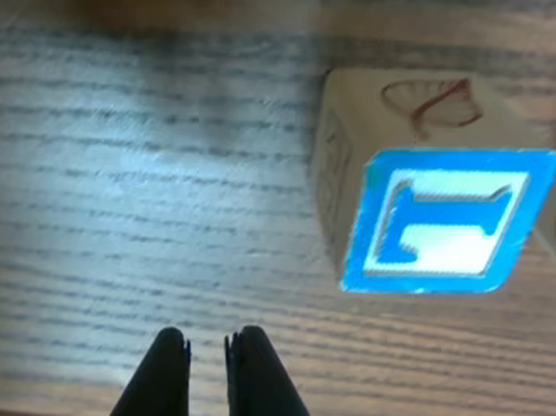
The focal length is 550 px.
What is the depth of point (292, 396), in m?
0.069
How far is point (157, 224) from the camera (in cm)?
12.6
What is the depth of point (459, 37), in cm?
10.3
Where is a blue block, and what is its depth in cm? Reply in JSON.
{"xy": [452, 201], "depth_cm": 8.5}
